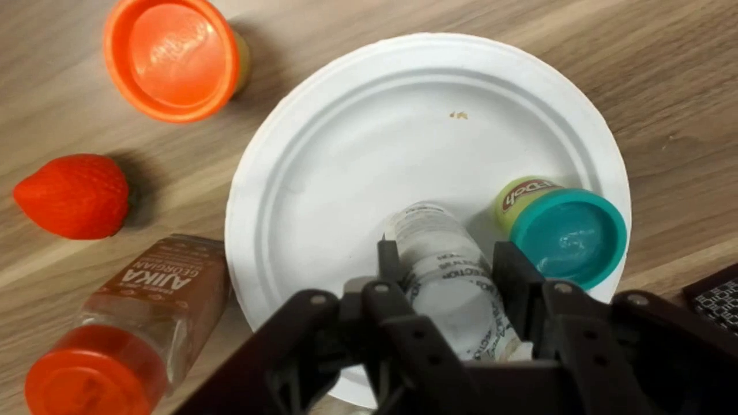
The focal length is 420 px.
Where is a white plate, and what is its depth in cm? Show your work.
Pixel: (358, 173)
Opposite edges: (226, 208), (599, 112)
Size in the image = sqrt((599 - 226)^2 + (208 - 112)^2) = 385 px
Real size ≈ 19.3 cm
Depth = focal length * real size / size in the image = 420 * 19.3 / 385 = 21.1 cm
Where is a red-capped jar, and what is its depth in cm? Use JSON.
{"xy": [173, 276], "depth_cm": 19.9}
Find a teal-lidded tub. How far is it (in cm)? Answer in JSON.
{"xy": [567, 239], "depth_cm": 19.4}
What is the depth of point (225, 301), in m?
0.243
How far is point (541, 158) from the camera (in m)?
0.231
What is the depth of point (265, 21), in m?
0.212
